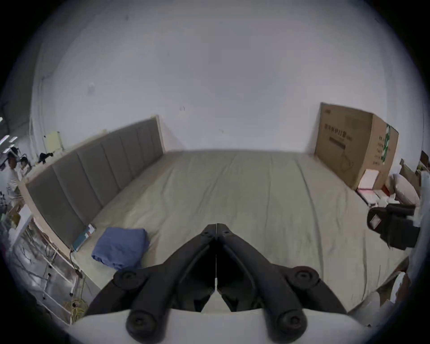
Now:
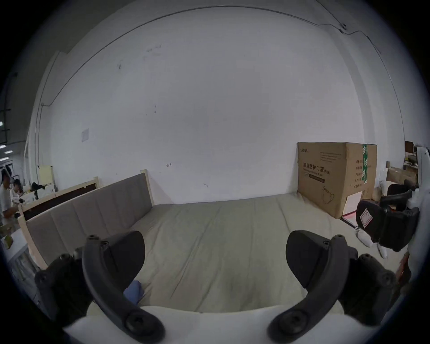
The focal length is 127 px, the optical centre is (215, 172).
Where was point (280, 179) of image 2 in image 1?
[299, 137]
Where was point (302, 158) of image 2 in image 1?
[324, 119]
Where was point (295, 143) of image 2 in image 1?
[318, 103]
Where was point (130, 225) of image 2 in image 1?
[139, 171]
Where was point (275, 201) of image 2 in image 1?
[292, 157]
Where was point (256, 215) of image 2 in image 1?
[273, 167]
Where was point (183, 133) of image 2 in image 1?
[199, 76]
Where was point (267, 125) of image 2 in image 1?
[292, 78]
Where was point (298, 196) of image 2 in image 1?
[315, 158]
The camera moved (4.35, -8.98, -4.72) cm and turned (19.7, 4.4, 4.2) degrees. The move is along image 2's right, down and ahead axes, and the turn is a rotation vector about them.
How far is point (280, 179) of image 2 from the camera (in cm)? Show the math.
In image 1: (299, 137)
Lens distortion: too large to triangulate
Depth ≈ 111.7 cm
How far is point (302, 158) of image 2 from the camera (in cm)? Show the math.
In image 1: (324, 119)
Lens distortion: too large to triangulate
Depth ≈ 100.9 cm
